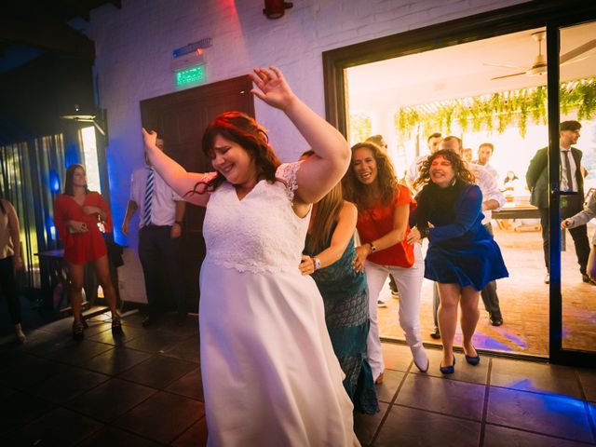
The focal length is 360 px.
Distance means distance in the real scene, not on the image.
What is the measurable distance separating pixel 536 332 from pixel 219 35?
410 cm

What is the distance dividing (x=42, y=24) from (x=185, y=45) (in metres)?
1.77

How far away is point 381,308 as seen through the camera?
13.4 ft

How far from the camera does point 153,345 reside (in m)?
3.41

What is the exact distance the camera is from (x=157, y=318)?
4.16 metres

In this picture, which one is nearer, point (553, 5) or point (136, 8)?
point (553, 5)

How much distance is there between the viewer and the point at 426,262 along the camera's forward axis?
9.01 feet

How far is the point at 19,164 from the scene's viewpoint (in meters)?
5.43

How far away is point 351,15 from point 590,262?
2713 mm

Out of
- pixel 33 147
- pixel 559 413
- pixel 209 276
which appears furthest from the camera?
pixel 33 147

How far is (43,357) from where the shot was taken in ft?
10.8

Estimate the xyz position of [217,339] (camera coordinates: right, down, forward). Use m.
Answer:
(-0.31, 0.44, 1.38)

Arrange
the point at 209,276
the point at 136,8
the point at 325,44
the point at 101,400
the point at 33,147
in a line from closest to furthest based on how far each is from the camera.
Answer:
the point at 209,276 < the point at 101,400 < the point at 325,44 < the point at 136,8 < the point at 33,147

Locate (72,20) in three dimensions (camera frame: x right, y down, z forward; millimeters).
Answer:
(-2883, -2586, 4625)

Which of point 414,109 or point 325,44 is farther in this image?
point 414,109

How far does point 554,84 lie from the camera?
2.52 metres

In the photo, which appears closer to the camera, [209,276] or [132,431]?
[209,276]

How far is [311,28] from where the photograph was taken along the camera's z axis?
124 inches

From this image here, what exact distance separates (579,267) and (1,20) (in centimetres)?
715

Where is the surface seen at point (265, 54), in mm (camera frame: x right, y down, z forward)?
(-302, -1588, 3404)

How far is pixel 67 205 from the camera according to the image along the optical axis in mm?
3672

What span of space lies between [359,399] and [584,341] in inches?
80.7

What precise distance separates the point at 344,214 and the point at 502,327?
94.1 inches
